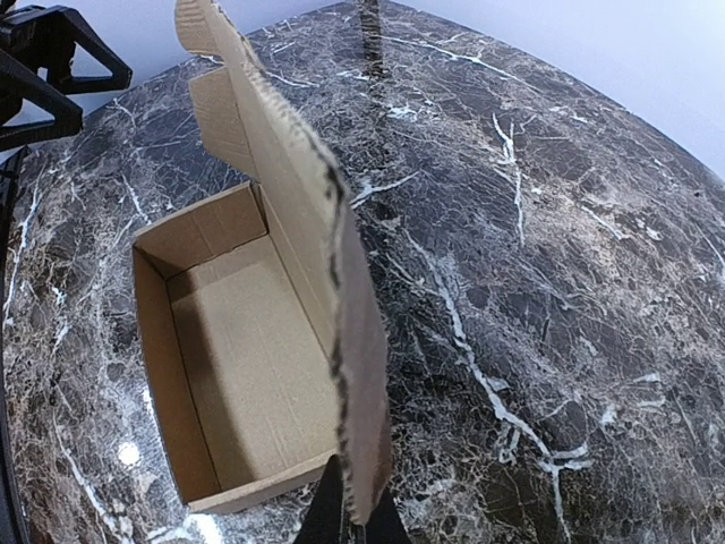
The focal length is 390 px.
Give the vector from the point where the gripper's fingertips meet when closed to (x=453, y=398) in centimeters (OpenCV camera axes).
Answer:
(5.7, 1.9, 11.4)

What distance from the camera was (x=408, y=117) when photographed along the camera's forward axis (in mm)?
361

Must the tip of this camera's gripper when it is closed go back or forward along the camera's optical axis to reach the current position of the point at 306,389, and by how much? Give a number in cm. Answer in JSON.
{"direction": "forward", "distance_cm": 12.7}

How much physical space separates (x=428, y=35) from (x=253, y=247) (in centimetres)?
42.2

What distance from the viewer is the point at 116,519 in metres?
0.178

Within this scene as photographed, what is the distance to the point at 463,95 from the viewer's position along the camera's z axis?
1.233ft

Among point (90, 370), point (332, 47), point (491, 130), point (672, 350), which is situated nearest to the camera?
point (672, 350)

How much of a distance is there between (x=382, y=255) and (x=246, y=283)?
97mm

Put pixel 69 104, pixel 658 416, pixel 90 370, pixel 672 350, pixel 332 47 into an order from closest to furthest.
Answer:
pixel 69 104
pixel 658 416
pixel 672 350
pixel 90 370
pixel 332 47

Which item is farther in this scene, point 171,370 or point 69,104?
point 171,370

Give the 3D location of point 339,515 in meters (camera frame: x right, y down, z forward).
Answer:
(-0.002, 0.047, 0.065)

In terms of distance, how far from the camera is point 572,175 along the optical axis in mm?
296

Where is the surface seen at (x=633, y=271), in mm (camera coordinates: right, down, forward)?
(210, -1, 237)

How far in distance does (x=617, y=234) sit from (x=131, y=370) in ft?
1.242

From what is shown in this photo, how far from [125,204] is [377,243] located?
0.850 feet

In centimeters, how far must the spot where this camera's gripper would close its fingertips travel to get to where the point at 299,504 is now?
11.8

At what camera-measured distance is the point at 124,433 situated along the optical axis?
0.695 feet

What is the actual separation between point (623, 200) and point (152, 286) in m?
0.379

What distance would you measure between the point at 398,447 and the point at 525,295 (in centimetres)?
12.7

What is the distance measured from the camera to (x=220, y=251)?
10.93 inches

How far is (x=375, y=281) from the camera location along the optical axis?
257 millimetres

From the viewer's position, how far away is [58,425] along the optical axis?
21.6 centimetres

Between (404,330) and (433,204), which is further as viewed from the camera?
(433,204)

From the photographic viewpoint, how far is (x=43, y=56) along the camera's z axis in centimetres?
18.4

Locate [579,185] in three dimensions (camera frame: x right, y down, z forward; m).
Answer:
(0.195, -0.075, 0.289)

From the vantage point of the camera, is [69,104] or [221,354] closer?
[69,104]

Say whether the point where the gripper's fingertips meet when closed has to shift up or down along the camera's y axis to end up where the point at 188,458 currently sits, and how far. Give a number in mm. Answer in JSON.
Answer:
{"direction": "down", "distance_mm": 44}
